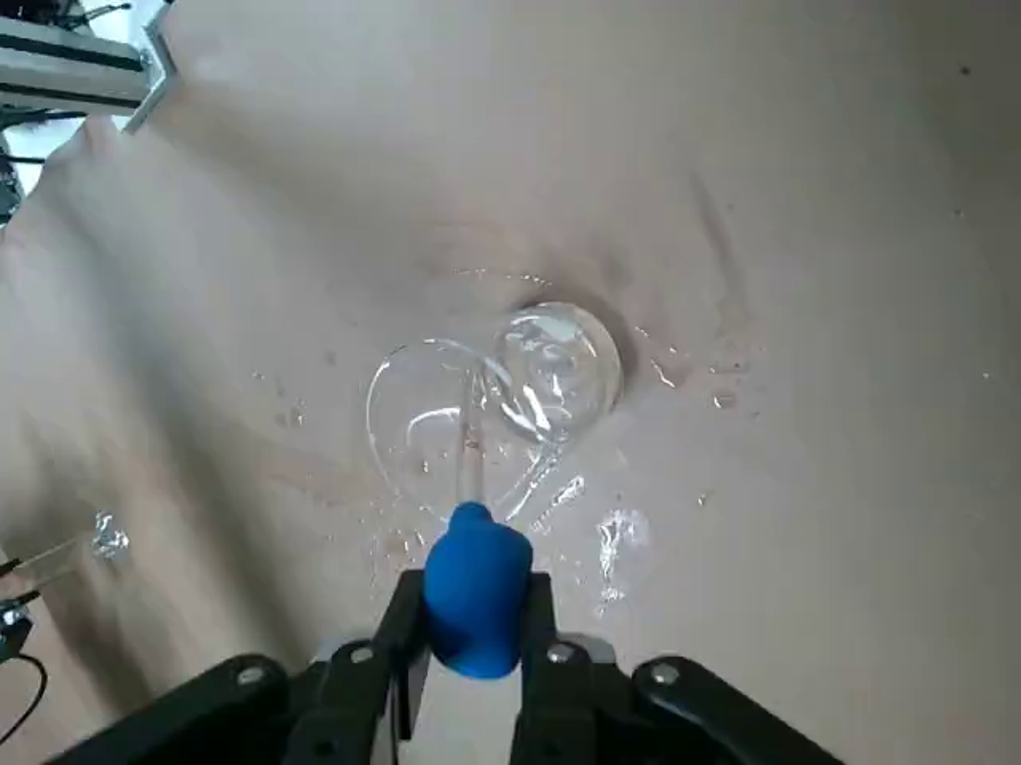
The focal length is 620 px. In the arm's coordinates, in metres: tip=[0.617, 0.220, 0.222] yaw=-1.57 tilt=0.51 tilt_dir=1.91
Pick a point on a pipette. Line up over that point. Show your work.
Pipette: at (476, 572)
Where the gripper would land: (683, 384)
Error right in the image ~ 0.008 m (measured in the arm's xy plane; from this camera angle, the point appears left of the landing spot)
Error up in the image ~ 0.018 m (measured in the arm's xy plane; from this camera angle, the point appears below the landing spot)
Image right, in the arm's axes = (cos(yaw), sin(yaw)) = (cos(-1.57), sin(-1.57)) = (0.001, -1.000)
Image up, in the arm's axes = (-sin(yaw), cos(yaw)) = (1.000, 0.001)
Move = error right * image right + error up * image up = 0.008 * (0.001, -1.000) + 0.018 * (1.000, 0.001) = (0.018, -0.008) m
Goal = tip + move = (0.617, 0.220) + (0.018, -0.008) = (0.635, 0.212) m
Length of the move = sqrt(0.018**2 + (-0.008)**2) = 0.01970 m
Lined up already (within 0.02 m)? 0.01970 < 0.02, so yes
